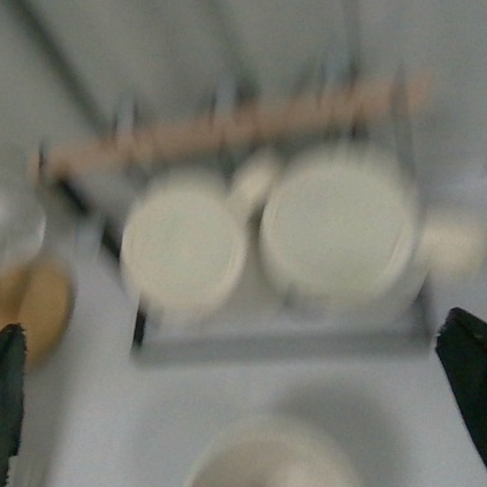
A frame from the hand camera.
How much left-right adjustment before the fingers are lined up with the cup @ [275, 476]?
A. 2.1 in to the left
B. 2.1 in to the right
B
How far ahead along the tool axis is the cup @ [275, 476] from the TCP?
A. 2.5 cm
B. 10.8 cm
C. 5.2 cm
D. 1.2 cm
B
